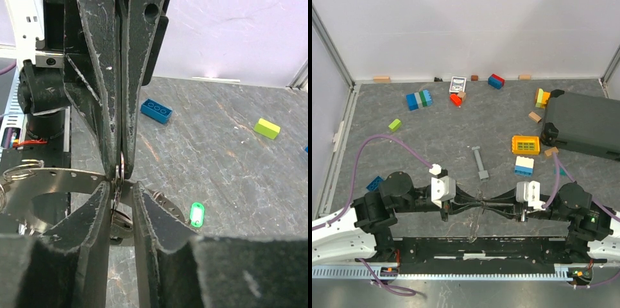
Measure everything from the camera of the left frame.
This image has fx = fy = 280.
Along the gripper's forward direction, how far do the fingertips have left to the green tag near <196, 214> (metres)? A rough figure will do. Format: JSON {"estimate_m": 0.13}
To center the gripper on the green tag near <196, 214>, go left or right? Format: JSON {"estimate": "right"}
